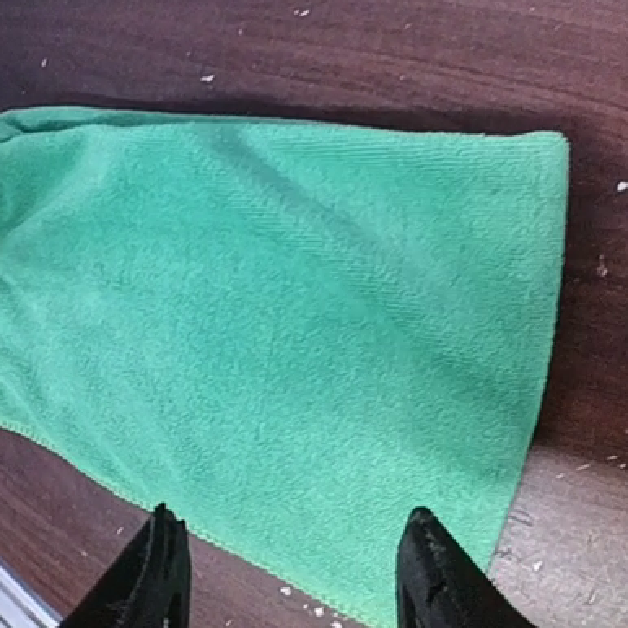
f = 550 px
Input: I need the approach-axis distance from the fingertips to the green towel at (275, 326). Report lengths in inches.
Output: ~3.7 in
